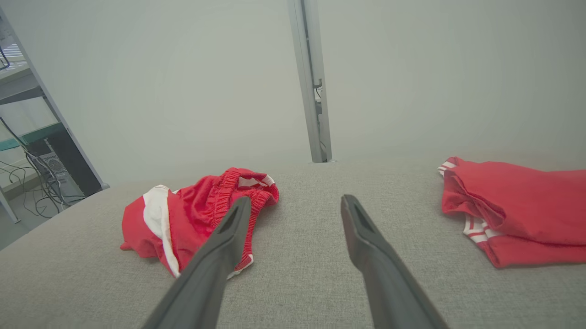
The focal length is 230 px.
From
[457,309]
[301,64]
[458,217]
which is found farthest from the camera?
[301,64]

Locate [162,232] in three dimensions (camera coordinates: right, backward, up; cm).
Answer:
(-14.2, -24.5, -5.3)

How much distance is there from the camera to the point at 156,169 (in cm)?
91.7

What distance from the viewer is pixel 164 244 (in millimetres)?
236

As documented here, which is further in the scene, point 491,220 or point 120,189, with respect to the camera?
point 120,189

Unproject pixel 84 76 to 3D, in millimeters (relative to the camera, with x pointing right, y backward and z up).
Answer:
(-732, -762, 375)

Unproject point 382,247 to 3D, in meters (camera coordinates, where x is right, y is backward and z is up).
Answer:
(0.030, -0.075, -0.021)

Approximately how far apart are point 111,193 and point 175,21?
510 millimetres

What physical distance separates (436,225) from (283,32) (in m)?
0.610

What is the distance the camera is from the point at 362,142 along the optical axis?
2.376ft

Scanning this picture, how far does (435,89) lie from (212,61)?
2.109 ft

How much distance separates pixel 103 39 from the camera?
0.686 m

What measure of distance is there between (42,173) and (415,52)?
77.23 inches

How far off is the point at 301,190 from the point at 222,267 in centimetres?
29.3

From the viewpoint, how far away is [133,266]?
0.276m

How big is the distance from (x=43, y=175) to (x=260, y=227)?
1.760 m

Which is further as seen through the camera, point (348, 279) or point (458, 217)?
point (458, 217)

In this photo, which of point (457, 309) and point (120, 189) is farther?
point (120, 189)

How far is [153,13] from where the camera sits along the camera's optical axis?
629mm

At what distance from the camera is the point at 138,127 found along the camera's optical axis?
831mm

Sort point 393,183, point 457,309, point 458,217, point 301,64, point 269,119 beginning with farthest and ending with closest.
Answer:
point 269,119
point 301,64
point 393,183
point 458,217
point 457,309

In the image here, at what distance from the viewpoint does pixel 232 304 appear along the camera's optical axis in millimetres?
210

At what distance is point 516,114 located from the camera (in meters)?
0.599
